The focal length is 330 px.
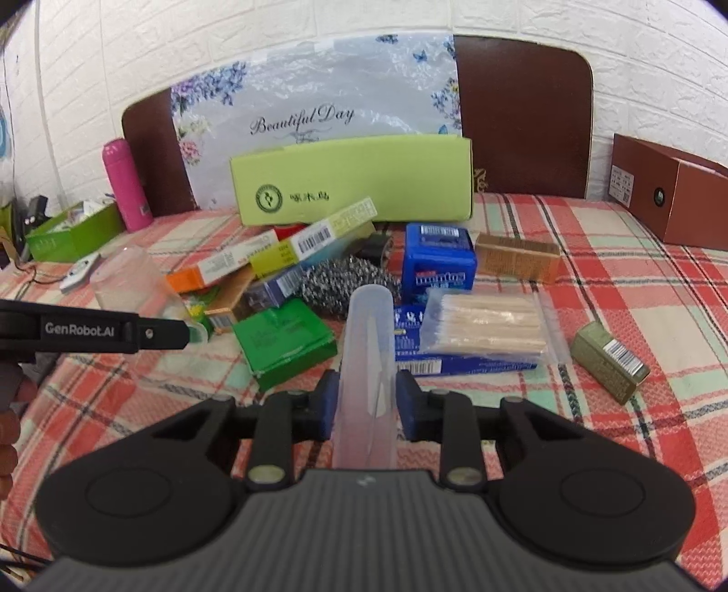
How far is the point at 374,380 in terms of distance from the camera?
5.09 inches

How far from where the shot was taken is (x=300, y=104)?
0.449 metres

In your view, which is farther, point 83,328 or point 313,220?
point 313,220

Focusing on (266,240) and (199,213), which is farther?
(199,213)

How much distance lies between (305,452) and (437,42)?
1.628 feet

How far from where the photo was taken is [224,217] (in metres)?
0.500

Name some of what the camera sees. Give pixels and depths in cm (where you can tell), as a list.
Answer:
- frosted tube [368,364]: 13.6 cm
- floral board [314,104]: 44.7 cm
- steel scourer [346,283]
- brown box [673,196]
- small olive box [607,357]: 17.6 cm
- blue mint box [439,262]: 23.8 cm

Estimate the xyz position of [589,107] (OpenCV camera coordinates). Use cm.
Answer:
(33.5, -27.8, 36.4)

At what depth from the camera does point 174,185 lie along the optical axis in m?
0.562

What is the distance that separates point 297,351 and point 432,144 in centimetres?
23.8

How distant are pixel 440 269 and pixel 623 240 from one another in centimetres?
27.3

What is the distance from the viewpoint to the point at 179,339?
0.526 ft

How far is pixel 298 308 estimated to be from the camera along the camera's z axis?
0.839ft

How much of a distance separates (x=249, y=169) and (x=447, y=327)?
0.293 meters

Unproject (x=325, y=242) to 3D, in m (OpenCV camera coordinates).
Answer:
(-0.033, -0.043, 0.279)

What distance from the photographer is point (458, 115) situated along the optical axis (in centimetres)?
42.4

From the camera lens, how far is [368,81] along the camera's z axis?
1.367ft

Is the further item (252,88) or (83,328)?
(252,88)
